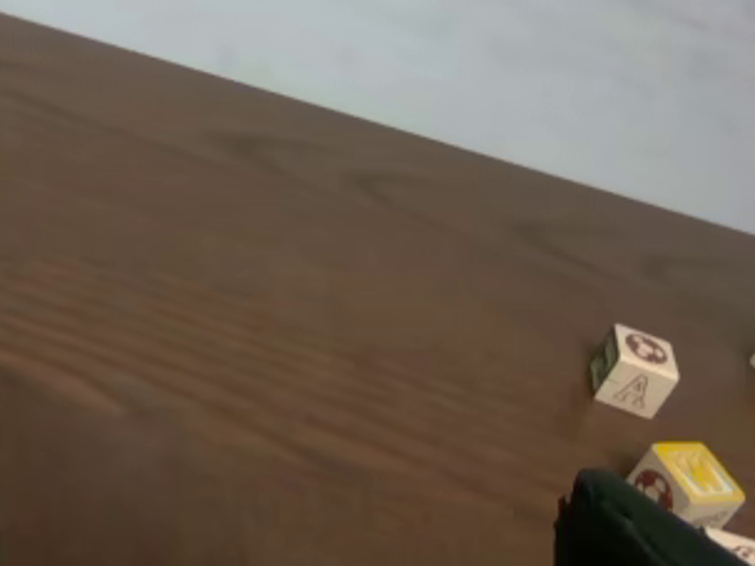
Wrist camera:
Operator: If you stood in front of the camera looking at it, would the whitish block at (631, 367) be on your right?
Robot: no
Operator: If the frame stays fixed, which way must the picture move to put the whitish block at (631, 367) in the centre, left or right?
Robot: left
